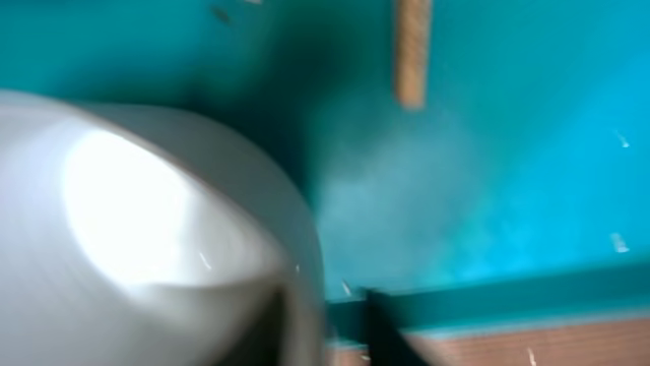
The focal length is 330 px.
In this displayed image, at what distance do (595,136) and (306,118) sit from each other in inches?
3.80

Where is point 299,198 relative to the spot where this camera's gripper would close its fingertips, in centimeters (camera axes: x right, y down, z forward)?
(-0.9, -2.8, 2.7)

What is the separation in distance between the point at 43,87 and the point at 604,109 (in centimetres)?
18.2

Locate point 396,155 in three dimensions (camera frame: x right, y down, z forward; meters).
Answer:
(0.024, -0.010, 0.115)

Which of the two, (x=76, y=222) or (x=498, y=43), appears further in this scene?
(x=76, y=222)

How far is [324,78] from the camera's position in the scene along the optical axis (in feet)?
0.336

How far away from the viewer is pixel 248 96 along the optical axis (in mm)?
106

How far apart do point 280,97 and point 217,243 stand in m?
0.058

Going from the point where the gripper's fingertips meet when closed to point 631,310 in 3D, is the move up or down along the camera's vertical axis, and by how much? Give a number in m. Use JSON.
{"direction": "down", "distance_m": 0.019}

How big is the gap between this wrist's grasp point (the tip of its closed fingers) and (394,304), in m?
0.068

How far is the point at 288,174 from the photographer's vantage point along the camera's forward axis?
0.120m

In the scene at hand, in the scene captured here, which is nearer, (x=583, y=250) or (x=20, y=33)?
(x=20, y=33)

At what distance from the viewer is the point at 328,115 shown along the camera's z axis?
0.355 ft

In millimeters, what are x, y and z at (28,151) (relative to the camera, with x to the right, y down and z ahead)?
(-94, -10, 103)

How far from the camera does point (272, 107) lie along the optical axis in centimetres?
10.7

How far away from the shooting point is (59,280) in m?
0.119

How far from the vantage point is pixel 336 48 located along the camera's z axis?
0.321ft

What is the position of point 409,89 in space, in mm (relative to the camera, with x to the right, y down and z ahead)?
(26, -29, 102)

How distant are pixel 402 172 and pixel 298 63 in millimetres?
51

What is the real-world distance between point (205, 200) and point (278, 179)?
26 mm

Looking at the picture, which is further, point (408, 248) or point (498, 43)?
point (408, 248)

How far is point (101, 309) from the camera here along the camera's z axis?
125 millimetres

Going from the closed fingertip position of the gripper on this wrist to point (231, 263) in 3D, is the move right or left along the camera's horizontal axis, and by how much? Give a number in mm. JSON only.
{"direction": "left", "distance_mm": 35}

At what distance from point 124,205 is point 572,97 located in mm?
153

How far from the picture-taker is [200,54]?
0.328 ft
